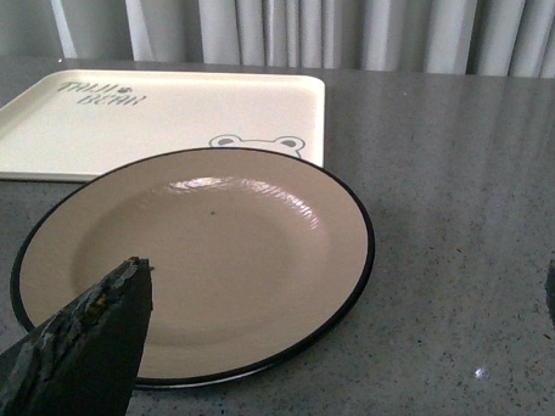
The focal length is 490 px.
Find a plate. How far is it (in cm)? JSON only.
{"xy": [257, 242], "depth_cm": 34.0}
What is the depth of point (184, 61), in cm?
73.8
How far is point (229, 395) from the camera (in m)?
0.26
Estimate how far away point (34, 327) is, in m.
0.24
